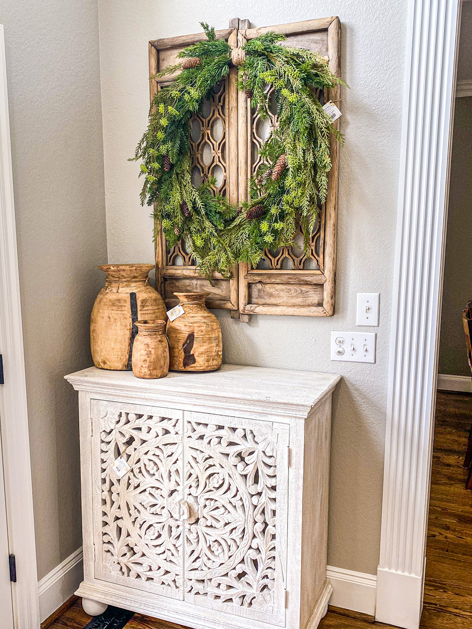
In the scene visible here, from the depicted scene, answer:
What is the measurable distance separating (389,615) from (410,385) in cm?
90

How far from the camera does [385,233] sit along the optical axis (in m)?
2.11

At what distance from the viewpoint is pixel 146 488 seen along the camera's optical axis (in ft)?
6.78

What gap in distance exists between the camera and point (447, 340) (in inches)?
217

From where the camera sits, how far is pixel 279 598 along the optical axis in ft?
6.22

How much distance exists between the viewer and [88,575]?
7.17 feet

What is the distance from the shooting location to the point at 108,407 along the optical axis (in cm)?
209

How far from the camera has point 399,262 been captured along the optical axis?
2.08 metres

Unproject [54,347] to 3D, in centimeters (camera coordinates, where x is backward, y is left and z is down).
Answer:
(-220, 70, 13)

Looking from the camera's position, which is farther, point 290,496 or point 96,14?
point 96,14

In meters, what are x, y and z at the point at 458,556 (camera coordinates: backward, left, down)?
(-2.66, -1.03, 1.12)

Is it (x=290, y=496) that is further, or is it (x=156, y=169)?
(x=156, y=169)

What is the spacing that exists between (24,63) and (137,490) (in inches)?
61.2

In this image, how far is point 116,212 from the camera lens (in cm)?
250

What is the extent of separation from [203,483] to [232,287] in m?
0.78

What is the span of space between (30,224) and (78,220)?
11.8 inches

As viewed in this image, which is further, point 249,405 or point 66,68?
point 66,68

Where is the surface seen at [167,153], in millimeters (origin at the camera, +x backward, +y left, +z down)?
(-2230, 262, -612)

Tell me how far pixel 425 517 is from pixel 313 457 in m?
0.53

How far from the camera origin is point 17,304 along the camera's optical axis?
1954 millimetres

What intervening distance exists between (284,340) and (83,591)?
126 cm
